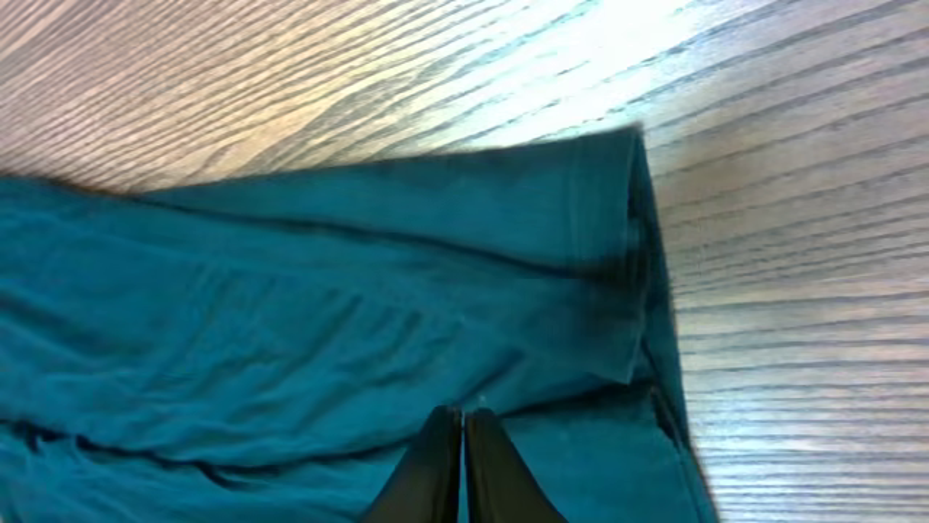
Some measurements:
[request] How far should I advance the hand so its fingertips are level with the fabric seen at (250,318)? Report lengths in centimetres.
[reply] 16.1 centimetres
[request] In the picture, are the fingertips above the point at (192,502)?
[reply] yes
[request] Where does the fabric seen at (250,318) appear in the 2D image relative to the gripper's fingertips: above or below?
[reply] above
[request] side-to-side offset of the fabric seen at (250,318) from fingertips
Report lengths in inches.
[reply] 4.8 inches left
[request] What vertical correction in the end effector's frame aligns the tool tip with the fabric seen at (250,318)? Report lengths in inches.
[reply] 2.9 inches down
